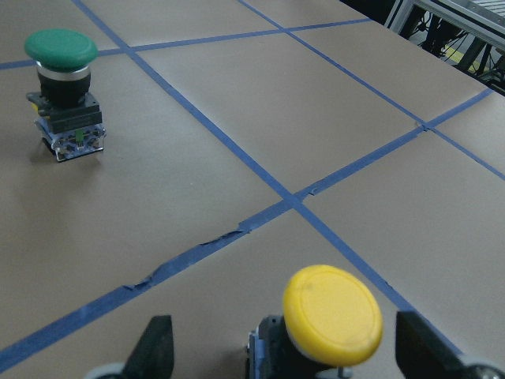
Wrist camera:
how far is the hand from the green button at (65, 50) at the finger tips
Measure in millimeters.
The green button at (65, 50) is 185 millimeters away.
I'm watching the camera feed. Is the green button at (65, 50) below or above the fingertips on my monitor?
In the picture, the green button at (65, 50) is above the fingertips.
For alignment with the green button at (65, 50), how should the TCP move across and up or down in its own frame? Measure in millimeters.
Go 118 millimeters to the left and 130 millimeters up.
